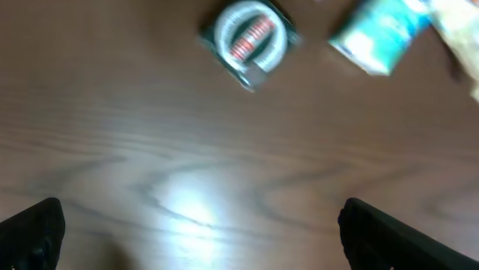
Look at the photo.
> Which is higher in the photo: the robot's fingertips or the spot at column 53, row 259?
the robot's fingertips
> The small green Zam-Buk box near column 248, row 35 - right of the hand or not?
yes
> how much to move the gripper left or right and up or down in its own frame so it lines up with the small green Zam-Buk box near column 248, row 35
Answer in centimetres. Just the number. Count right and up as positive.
[4.1, 2.7]
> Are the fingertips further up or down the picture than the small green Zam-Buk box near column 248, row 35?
down
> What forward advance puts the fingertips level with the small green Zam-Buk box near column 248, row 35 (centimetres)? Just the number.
16.7
